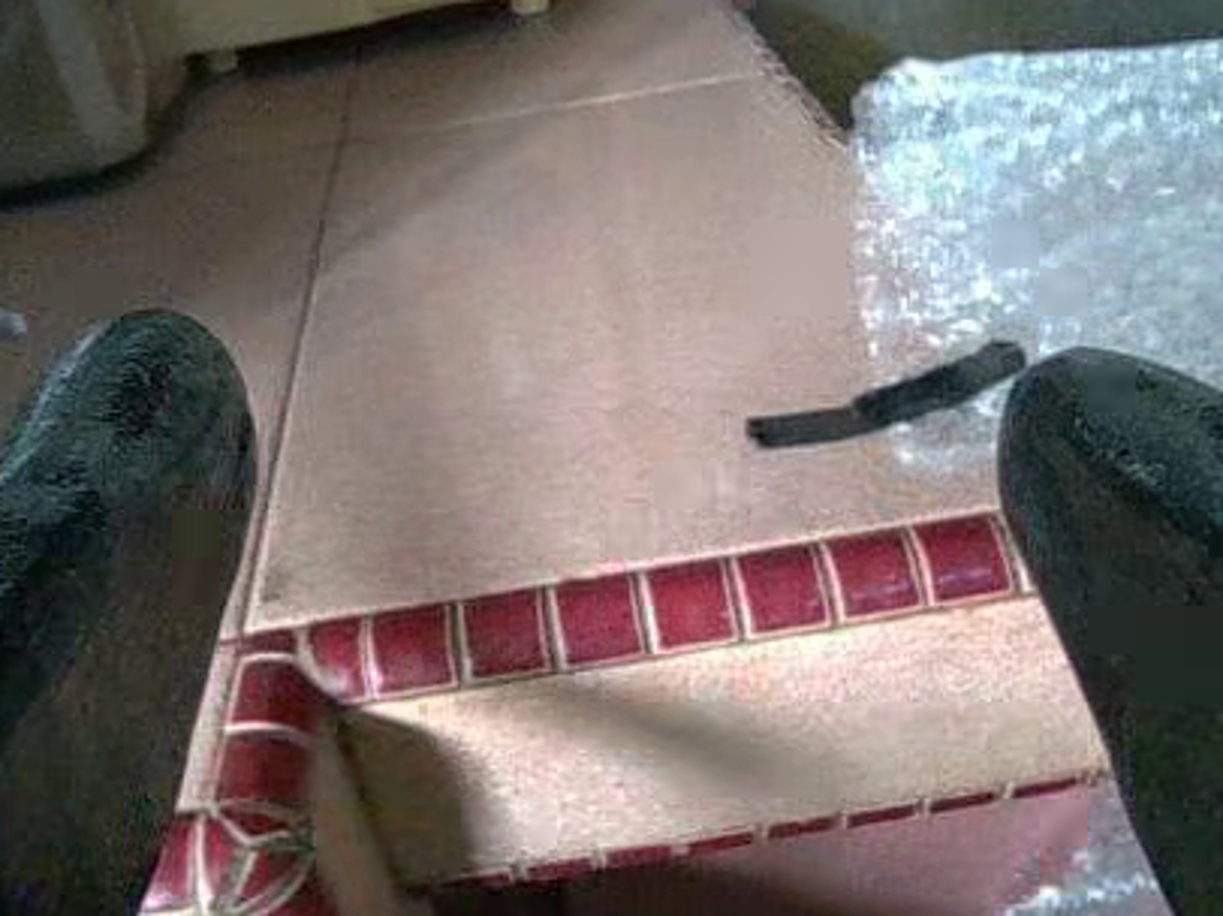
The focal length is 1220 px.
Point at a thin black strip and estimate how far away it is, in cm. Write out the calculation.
Position in the image: (890, 399)
Edge pixels: (754, 445), (1024, 358)
Size in pixels = sqrt((1024 - 754)**2 + (445 - 358)**2) = 284 px
True size ~ 6.3 cm
Depth = focal length * true size / size in pixels = 1220 * 6.3 / 284 = 27.1 cm
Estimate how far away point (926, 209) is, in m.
0.315
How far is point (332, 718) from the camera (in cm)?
24.5
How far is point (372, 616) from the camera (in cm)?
25.4
